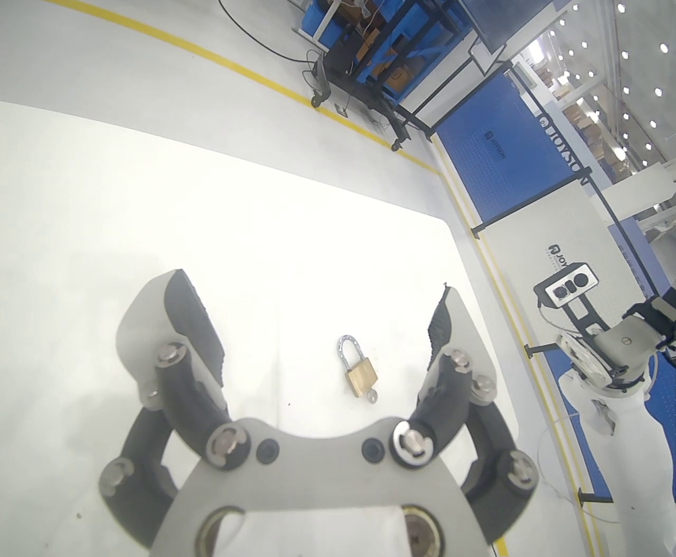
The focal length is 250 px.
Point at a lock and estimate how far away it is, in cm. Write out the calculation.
Position in the image: (360, 376)
Endpoints: (342, 336), (373, 403)
Span in the image = sqrt((373 - 342)^2 + (403 - 336)^2) = 74 px
Actual span: about 9.9 cm
Depth = focal length * actual span / span in the image = 250 * 9.9 / 74 = 33.4 cm
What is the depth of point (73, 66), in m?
0.93
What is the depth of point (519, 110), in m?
2.54
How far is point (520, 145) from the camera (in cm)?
255.0
